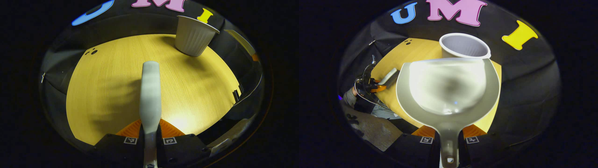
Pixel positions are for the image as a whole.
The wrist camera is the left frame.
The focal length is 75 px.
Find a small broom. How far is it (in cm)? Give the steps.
Pixel: (150, 93)
Edge pixels: (139, 114), (161, 114)
Size in the image = 161 - 139 = 22 px
Physical size: about 3.3 cm
Distance = focal length * physical size / size in the image = 75 * 3.3 / 22 = 11.2 cm
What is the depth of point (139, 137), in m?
0.075
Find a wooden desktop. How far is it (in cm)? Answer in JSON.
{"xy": [105, 88], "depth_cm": 23.5}
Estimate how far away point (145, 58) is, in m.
0.310
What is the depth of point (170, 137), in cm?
6.8
